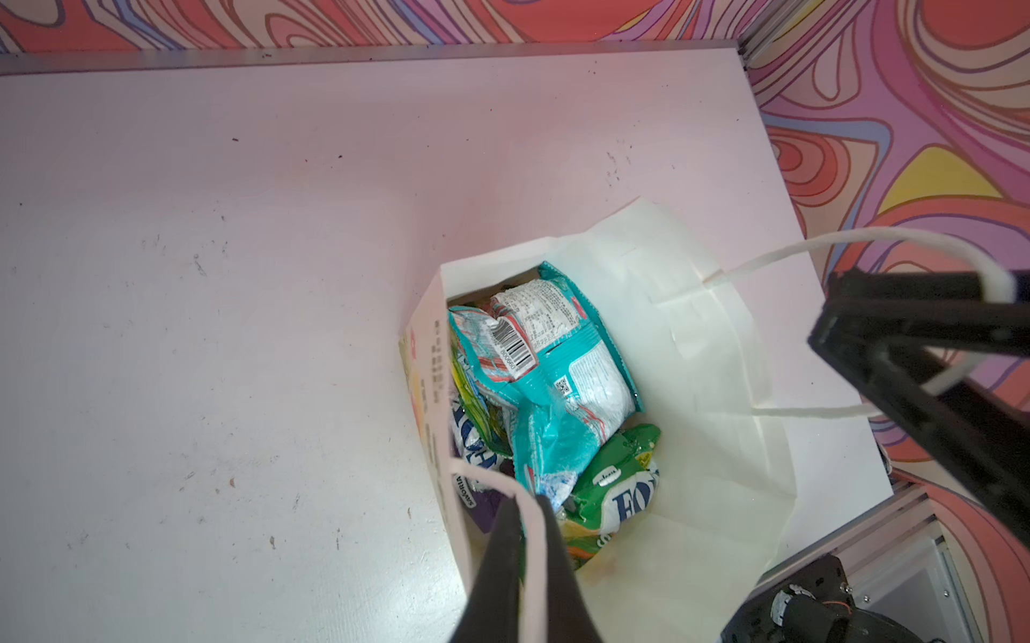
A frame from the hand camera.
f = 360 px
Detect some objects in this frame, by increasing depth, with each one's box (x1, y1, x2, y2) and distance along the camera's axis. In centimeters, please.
- teal snack bag: [450, 263, 643, 511]; 25.7 cm
- green snack bag: [451, 329, 512, 458]; 26.4 cm
- green snack bag: [560, 424, 660, 569]; 27.5 cm

